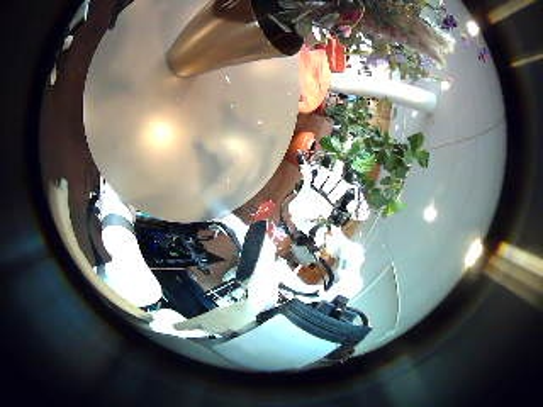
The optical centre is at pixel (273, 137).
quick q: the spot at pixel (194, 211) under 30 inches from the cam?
yes

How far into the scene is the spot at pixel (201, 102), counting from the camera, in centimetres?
about 33.6 centimetres

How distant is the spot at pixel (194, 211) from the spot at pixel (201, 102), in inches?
about 15.1 inches

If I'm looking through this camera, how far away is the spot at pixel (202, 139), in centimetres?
about 36.9 centimetres

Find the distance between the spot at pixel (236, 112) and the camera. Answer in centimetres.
about 45.2 centimetres

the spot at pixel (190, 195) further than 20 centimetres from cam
yes

